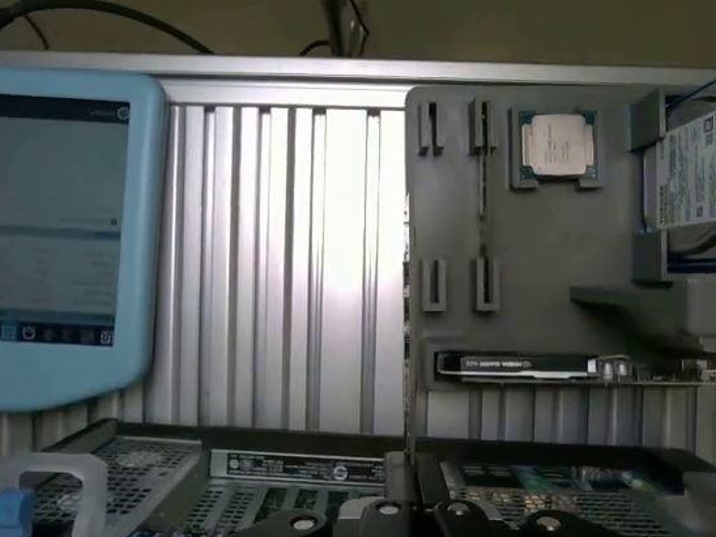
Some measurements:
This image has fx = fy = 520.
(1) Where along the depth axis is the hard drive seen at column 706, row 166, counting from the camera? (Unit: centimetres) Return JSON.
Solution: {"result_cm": 28.9}
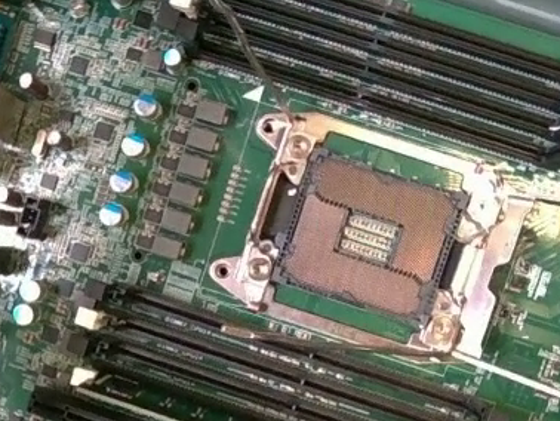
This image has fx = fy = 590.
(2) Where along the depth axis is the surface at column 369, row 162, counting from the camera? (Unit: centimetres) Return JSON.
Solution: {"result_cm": 22.1}
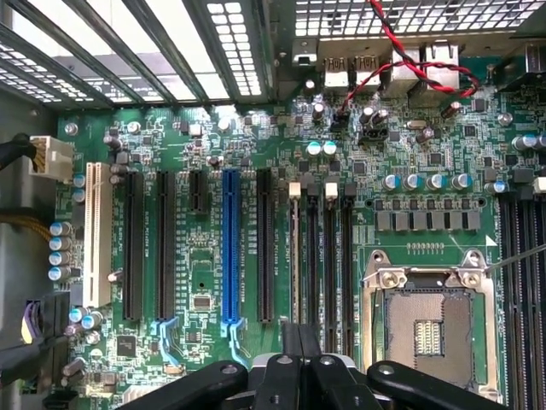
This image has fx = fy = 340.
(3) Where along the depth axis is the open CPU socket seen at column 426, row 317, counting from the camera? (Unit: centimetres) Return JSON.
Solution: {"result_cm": 19.6}
